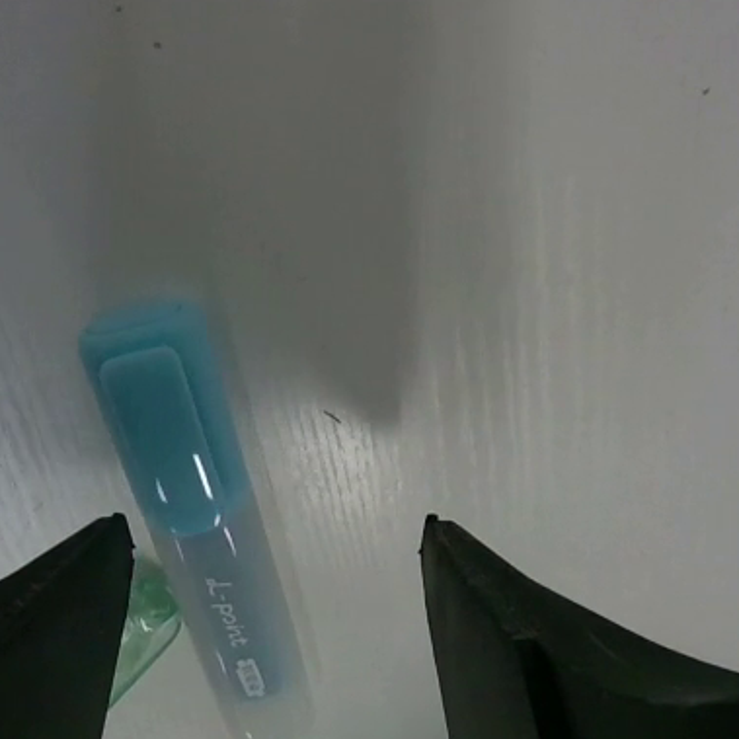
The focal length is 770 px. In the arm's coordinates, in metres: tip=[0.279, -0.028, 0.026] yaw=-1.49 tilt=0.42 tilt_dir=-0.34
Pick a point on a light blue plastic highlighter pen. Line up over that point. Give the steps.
Light blue plastic highlighter pen: at (188, 500)
Where the gripper would land: (258, 478)
Offset right in the picture ≈ -0.016 m
Offset up in the picture ≈ 0.004 m
Picture right, in the arm's axes = (cos(yaw), sin(yaw)) = (cos(-1.49), sin(-1.49)) = (0.081, -0.997)
Picture up, in the arm's axes = (-sin(yaw), cos(yaw)) = (0.997, 0.081)
Move = offset right × picture right + offset up × picture up = -0.016 × (0.081, -0.997) + 0.004 × (0.997, 0.081) = (0.003, 0.016) m
New position = tip + move = (0.279, -0.028) + (0.003, 0.016) = (0.282, -0.012) m
Distance to move = √(0.003² + 0.016²) = 0.016 m
Lined up before the move (within 0.02 m)? 0.016 < 0.02, so yes
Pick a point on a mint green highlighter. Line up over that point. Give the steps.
Mint green highlighter: at (141, 636)
Where the gripper would land: (258, 478)
Offset right in the picture ≈ -0.030 m
Offset up in the picture ≈ -0.043 m
Picture right, in the arm's axes = (cos(yaw), sin(yaw)) = (cos(-1.49), sin(-1.49)) = (0.081, -0.997)
Picture up, in the arm's axes = (-sin(yaw), cos(yaw)) = (0.997, 0.081)
Move = offset right × picture right + offset up × picture up = -0.030 × (0.081, -0.997) + (-0.043) × (0.997, 0.081) = (-0.045, 0.026) m
New position = tip + move = (0.279, -0.028) + (-0.045, 0.026) = (0.234, -0.002) m
Distance to move = √((-0.045)² + 0.026²) = 0.052 m
Lined up before the move (within 0.02 m)? 0.052 ≥ 0.02, so no
